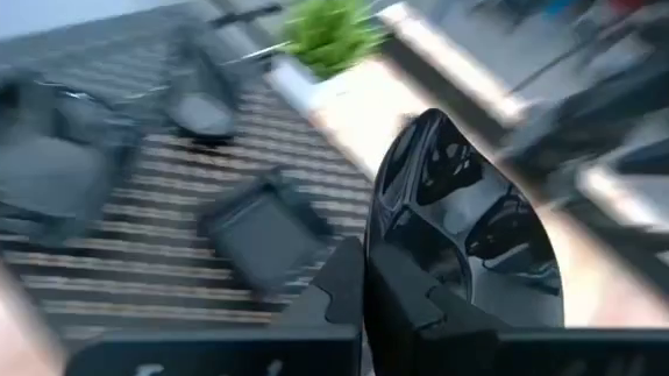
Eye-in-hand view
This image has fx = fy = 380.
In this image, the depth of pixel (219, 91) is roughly 25.9 centimeters.
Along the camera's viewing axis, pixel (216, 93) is 26.0 centimeters out.
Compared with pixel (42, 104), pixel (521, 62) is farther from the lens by 231.7 centimeters.
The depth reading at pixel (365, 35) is 42.0 centimeters.
